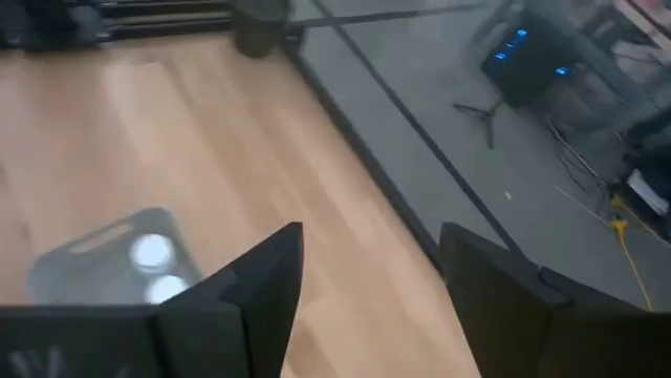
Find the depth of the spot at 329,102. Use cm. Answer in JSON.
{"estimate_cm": 66.0}

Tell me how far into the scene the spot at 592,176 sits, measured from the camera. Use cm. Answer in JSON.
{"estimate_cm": 264.0}

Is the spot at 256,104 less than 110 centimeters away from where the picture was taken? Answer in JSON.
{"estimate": true}

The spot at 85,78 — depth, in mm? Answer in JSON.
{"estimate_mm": 507}

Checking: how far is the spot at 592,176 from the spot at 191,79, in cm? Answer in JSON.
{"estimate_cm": 305.9}

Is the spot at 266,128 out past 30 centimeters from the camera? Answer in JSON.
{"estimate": true}

